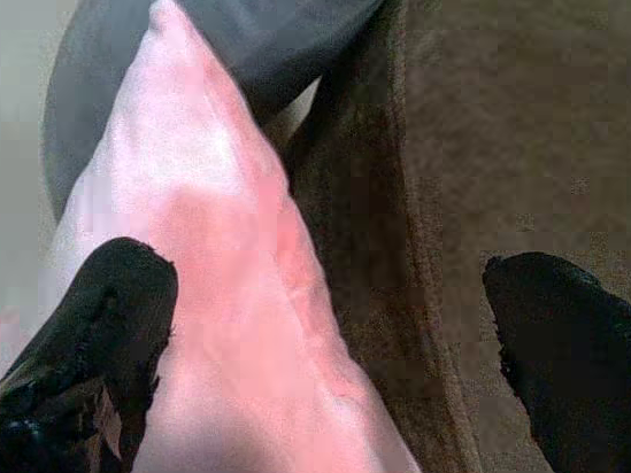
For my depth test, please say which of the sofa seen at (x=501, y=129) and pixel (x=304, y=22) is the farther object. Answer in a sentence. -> It would be pixel (x=304, y=22).
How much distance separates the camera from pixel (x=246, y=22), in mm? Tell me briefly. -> Roughly 218 mm.
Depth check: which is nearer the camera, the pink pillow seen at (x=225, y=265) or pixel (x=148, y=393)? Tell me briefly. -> Pixel (x=148, y=393).
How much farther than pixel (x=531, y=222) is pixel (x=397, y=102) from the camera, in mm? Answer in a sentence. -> Depth difference is 35 mm.
